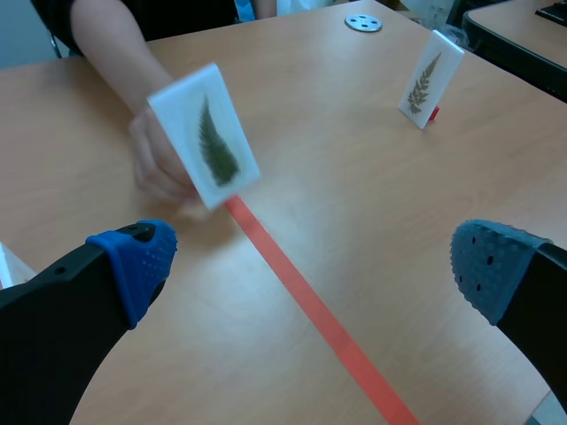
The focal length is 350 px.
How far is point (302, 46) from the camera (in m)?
0.563
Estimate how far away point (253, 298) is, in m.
0.304
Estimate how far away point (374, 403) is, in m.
0.263
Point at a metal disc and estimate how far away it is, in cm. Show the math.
Location: (363, 21)
Endpoints: (345, 23), (382, 23)
Size in the image = 382 - 345 = 37 px
True size ≈ 7.0 cm
Depth = focal length · true size / size in the image = 350 · 7.0 / 37 = 66.2 cm
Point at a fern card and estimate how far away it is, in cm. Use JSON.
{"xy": [205, 136], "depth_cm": 27.9}
